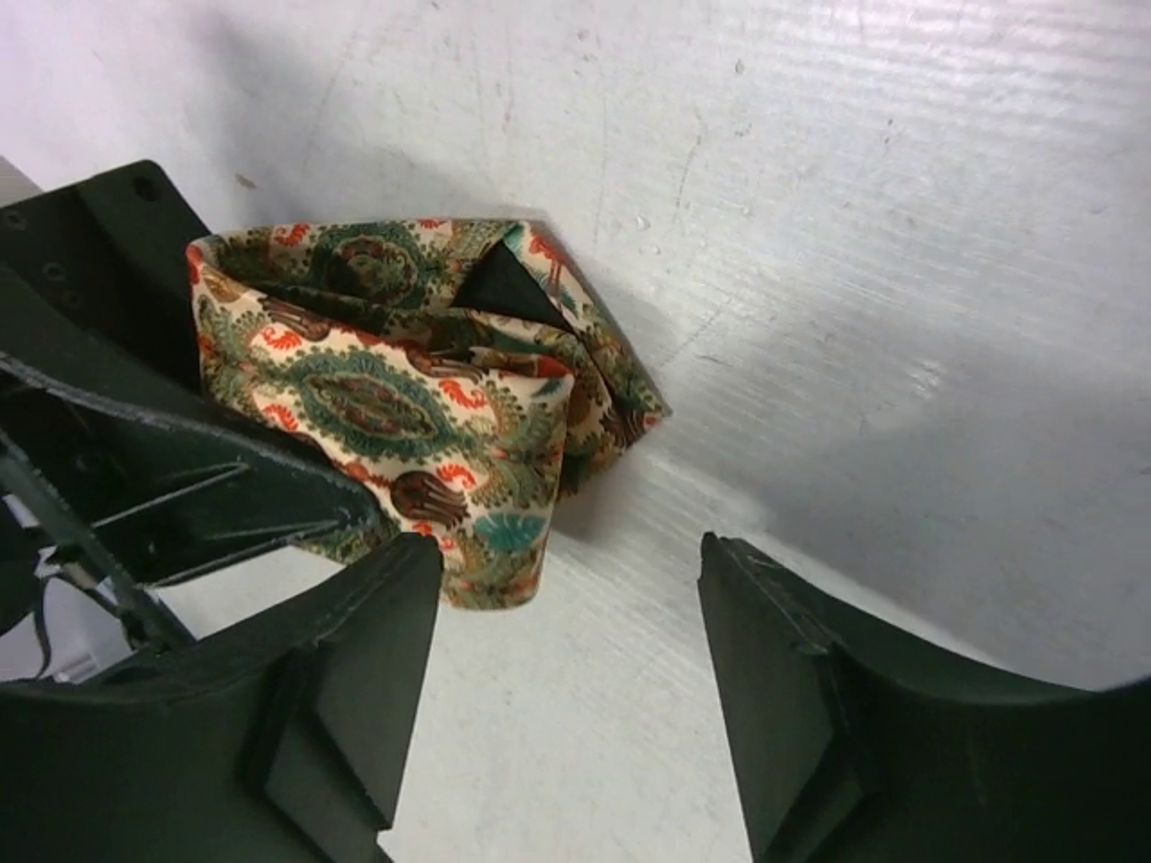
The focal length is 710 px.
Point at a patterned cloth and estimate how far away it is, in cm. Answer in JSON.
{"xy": [470, 414], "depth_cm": 15.1}
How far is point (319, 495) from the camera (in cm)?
17.4
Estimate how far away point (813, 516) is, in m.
0.149
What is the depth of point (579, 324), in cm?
16.5
